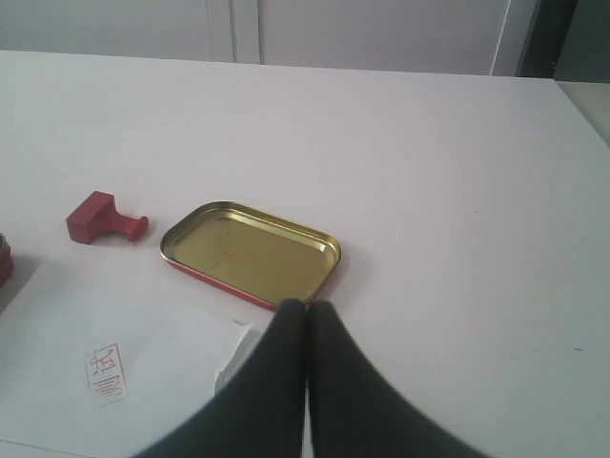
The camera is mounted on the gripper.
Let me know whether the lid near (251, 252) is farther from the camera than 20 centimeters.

yes

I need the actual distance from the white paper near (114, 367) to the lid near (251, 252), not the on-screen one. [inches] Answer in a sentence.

The real-world distance between the white paper near (114, 367) and the lid near (251, 252) is approximately 4.9 inches.

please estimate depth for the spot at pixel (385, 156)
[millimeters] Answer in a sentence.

The spot at pixel (385, 156) appears at a camera distance of 497 millimeters.

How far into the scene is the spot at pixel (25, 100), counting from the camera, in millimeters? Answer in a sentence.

In camera coordinates, the spot at pixel (25, 100) has a depth of 591 millimeters.

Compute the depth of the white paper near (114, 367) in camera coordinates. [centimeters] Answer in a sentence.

In this image, the depth of the white paper near (114, 367) is roughly 28.8 centimeters.

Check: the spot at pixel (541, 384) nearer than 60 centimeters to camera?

yes

